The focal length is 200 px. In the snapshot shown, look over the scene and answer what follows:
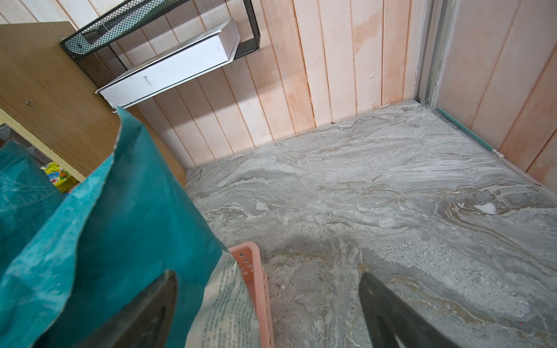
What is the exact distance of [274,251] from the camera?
0.348 m

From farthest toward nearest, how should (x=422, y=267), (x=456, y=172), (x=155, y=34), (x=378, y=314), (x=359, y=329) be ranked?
(x=155, y=34), (x=456, y=172), (x=422, y=267), (x=359, y=329), (x=378, y=314)

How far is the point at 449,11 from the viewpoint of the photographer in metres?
0.382

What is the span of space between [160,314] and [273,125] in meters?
0.524

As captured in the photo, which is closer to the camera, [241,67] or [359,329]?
[359,329]

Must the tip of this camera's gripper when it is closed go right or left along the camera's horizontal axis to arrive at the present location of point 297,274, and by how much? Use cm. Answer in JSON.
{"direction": "right", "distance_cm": 4.7}

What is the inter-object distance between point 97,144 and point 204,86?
0.269m

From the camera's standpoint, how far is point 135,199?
0.306 feet

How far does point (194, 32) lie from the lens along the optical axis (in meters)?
0.432

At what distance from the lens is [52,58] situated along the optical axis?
11.84 inches

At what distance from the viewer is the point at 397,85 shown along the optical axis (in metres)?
0.507

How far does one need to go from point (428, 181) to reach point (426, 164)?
0.043 m

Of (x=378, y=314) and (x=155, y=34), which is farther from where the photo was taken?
(x=155, y=34)

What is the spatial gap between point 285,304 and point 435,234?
237mm

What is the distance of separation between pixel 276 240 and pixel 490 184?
0.350 m

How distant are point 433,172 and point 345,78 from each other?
11.23 inches

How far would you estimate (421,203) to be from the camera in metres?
0.319

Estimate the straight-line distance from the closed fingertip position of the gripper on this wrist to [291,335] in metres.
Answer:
0.224

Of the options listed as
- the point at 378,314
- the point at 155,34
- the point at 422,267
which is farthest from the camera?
the point at 155,34

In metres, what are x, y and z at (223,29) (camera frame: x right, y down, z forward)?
(-0.075, -0.225, 0.329)

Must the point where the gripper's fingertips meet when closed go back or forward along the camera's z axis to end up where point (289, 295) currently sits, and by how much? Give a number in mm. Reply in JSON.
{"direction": "forward", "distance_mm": 195}

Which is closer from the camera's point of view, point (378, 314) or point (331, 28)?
point (378, 314)

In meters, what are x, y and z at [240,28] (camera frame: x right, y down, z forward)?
(-0.060, -0.294, 0.427)

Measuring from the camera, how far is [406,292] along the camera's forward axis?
0.248 metres

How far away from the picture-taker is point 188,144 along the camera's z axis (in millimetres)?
598

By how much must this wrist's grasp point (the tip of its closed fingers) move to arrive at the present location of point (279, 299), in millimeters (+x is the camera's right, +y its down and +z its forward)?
(17, 127, 196)

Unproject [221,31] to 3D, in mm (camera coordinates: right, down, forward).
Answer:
(-75, -216, 322)
